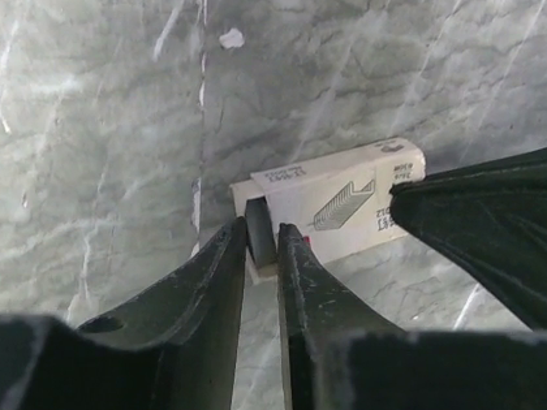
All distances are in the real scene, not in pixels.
Measured point to point, point (474,124) and point (483,78) are 1.7 centimetres apart.
From the lens, point (474,124) is about 18.7 centimetres away.
The picture puts point (483,78) at a depth of 18.1 centimetres.
The camera depth at point (232,298) is 12.4 centimetres.
The real-world distance between point (356,215) and point (465,33) is approximately 7.4 centimetres.
